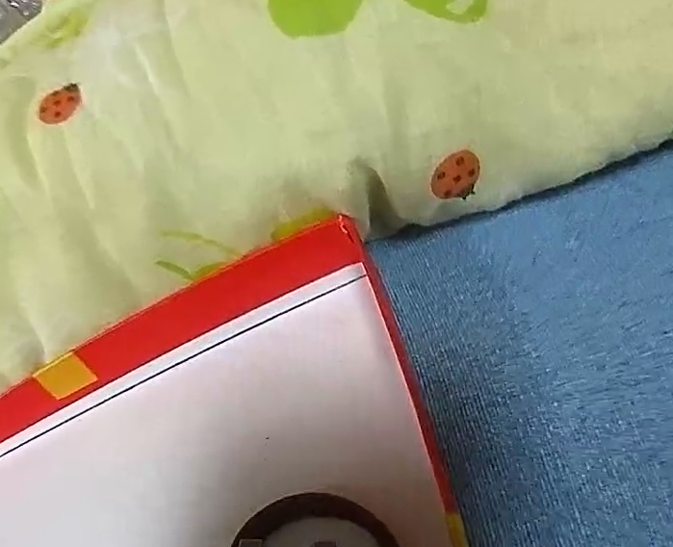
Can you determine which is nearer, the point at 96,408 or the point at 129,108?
the point at 129,108

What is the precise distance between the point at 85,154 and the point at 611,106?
185 millimetres

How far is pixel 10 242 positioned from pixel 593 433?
21.6 centimetres

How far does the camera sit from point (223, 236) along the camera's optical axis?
0.678 ft

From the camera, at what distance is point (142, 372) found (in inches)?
9.19

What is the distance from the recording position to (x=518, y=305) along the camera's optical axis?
19.5 cm

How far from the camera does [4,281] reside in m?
0.215

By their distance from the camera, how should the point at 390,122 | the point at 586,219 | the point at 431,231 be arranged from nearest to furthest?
the point at 390,122 → the point at 586,219 → the point at 431,231

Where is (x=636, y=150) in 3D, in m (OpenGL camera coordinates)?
(0.116, 0.053, -0.207)

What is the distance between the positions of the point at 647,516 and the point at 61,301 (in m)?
0.218

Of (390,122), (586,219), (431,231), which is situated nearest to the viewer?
(390,122)

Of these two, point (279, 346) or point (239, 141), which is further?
point (279, 346)

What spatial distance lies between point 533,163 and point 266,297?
11.0 cm

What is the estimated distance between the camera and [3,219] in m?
0.205

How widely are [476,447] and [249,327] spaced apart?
0.100 metres

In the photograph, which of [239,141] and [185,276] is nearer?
[239,141]

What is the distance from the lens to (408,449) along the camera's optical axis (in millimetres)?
167

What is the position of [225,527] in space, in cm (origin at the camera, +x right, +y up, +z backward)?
(-3.4, -7.9, -17.2)

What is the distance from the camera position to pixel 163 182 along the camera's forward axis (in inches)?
7.77

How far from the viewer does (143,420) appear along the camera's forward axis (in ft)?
0.715

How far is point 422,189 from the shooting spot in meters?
0.199

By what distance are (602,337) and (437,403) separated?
0.057 m

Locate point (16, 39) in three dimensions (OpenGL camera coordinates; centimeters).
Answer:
(-33.2, 27.6, -54.6)
